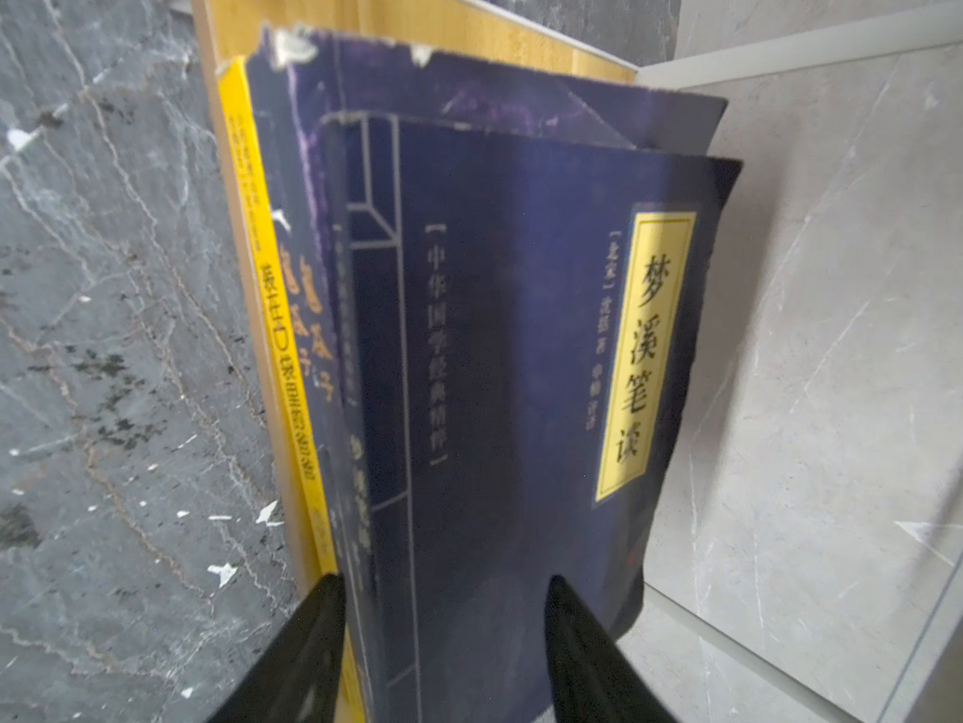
Question: how far forward must the claw go to be level with the navy book at <518, 376>
[cm]
Answer: 2.8

Question: What would it take, sideways and vertically, for the arm to point at the navy book at <518, 376> in cm? Count left and up as positive.
Answer: -1.7, +3.9

